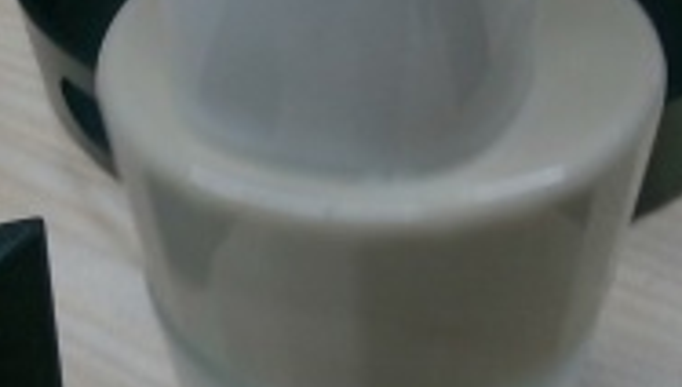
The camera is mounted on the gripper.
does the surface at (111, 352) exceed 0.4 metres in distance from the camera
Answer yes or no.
no

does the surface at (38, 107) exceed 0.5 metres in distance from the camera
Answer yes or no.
no

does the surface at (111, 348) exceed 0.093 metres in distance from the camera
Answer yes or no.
yes

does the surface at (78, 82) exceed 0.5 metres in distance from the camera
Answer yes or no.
no

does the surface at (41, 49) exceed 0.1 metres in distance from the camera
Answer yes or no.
yes

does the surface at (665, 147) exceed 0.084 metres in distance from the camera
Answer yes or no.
yes

